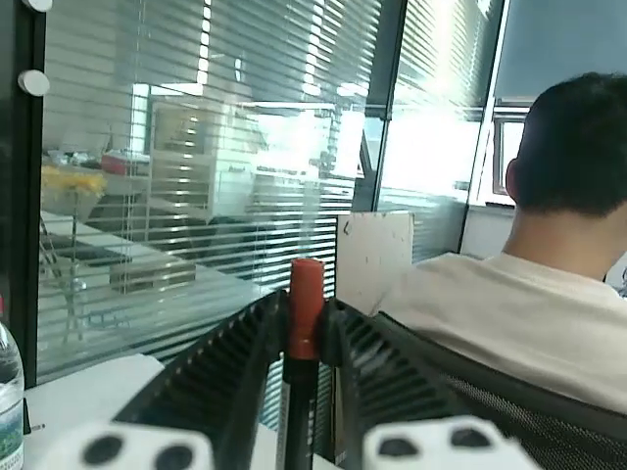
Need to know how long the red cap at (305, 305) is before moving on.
Approximately 3.0 cm
